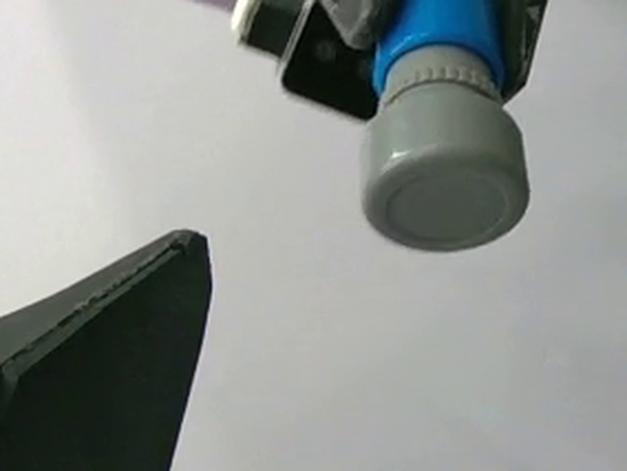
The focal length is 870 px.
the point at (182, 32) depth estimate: 74.9 centimeters
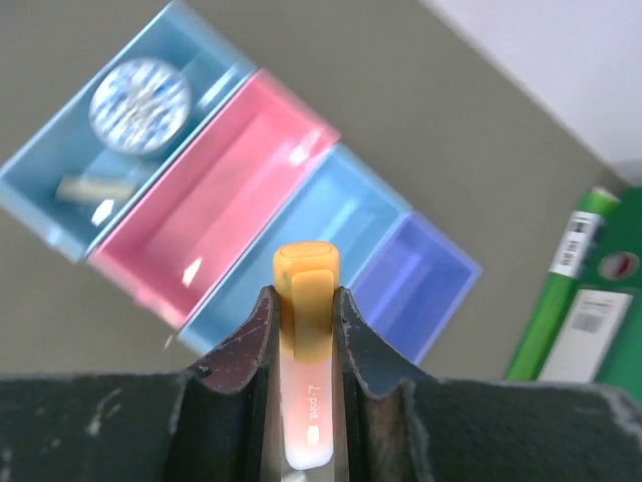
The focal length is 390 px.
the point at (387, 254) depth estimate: 36.1 centimeters
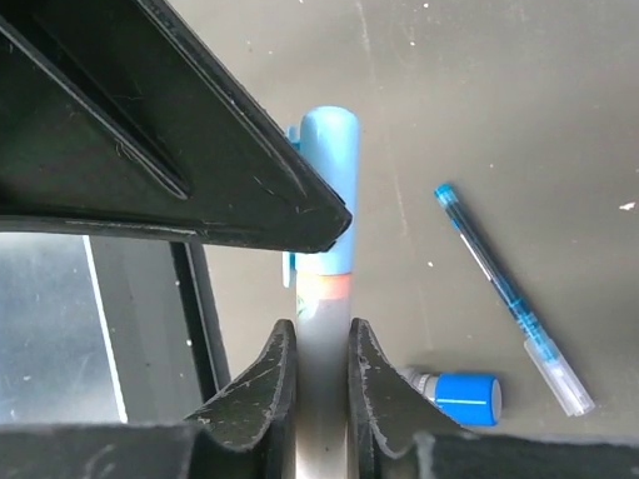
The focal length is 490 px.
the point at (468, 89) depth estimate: 27.1 centimeters
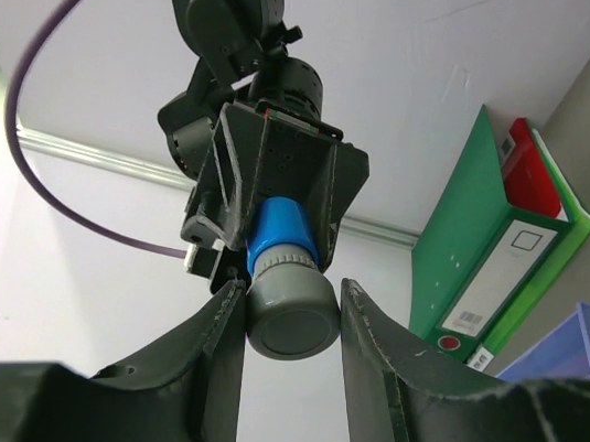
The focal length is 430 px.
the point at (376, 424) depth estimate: 7.6 centimeters
